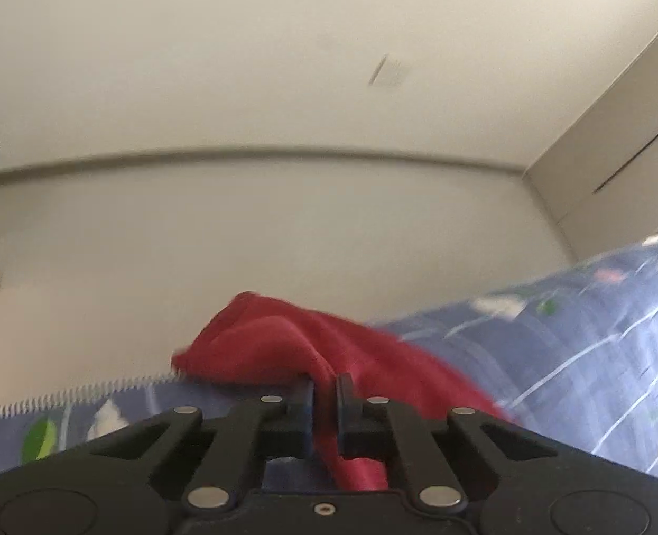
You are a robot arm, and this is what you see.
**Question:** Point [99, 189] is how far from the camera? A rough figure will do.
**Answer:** ~32 in.

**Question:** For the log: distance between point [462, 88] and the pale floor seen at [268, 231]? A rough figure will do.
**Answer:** ~27 in.

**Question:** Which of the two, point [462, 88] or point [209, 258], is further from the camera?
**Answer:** Point [462, 88].

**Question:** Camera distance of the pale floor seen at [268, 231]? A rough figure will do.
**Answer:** ~37 in.

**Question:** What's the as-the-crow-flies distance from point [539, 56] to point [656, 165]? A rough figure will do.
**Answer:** ~26 in.

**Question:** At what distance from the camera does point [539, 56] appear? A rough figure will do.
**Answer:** ~38 in.

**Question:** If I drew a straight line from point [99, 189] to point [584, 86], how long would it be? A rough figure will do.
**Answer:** ~63 in.

